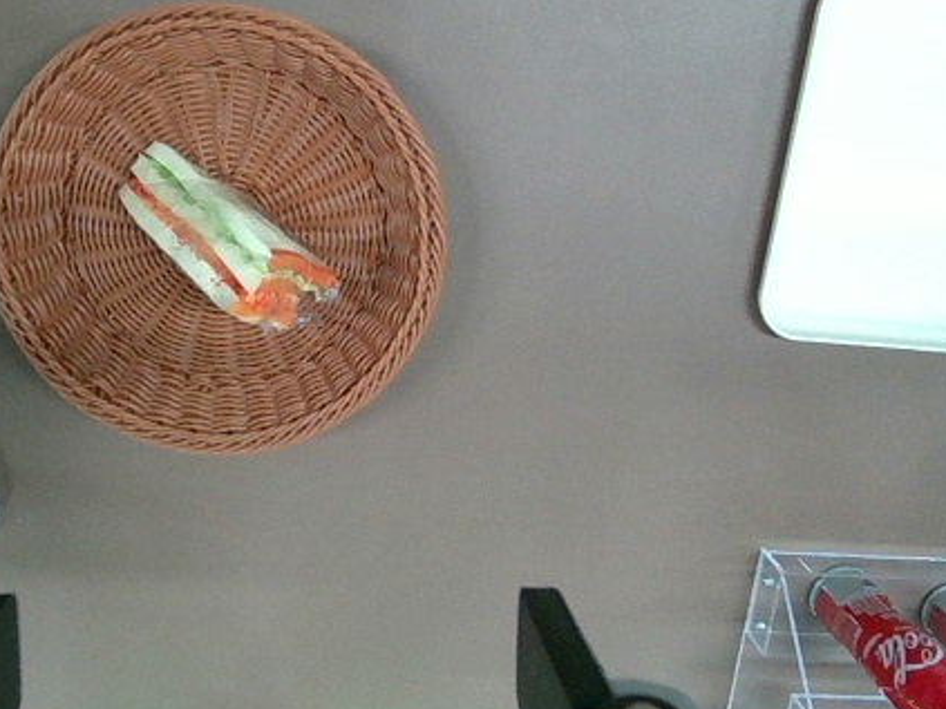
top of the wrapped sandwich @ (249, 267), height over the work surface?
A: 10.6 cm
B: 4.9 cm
A
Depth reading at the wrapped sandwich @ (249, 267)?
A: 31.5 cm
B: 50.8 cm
B
